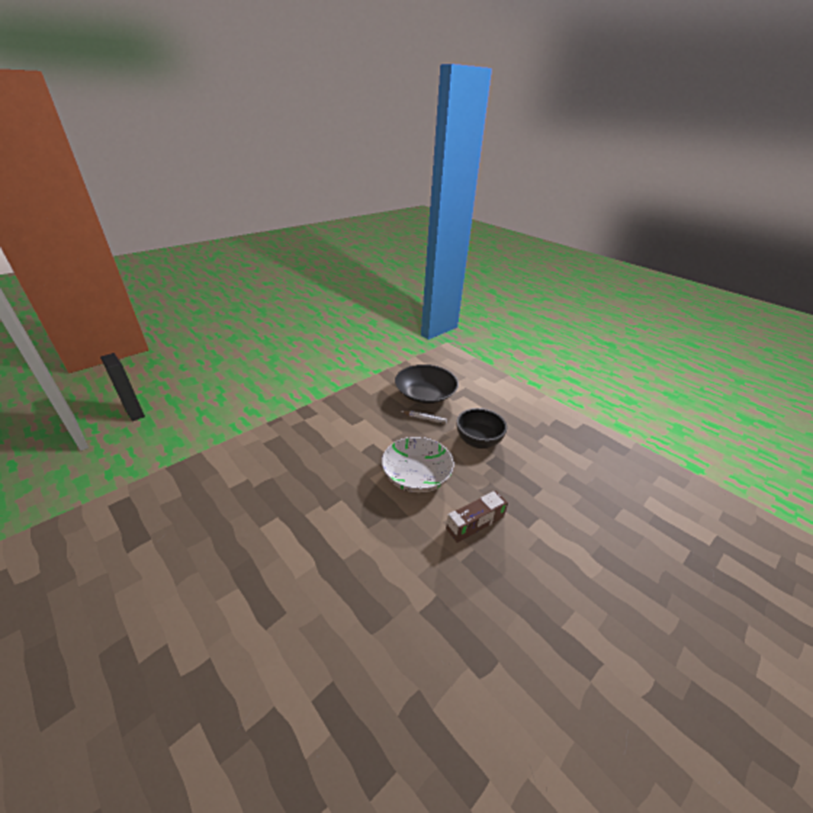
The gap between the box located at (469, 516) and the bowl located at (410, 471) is 5 cm.
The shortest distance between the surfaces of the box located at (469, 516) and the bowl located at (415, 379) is 23 cm.
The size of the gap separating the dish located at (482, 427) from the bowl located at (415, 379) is 5 cm.
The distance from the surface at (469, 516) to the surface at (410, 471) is 13 cm.
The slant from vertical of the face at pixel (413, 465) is 90 deg.
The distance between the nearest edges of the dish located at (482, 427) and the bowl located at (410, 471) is 5 cm.
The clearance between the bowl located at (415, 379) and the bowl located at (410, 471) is 11 cm.
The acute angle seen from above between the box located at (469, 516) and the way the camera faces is 56 deg.
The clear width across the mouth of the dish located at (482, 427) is 8 cm.
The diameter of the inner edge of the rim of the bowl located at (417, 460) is 11 cm.
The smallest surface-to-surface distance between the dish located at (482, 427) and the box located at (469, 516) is 11 cm.
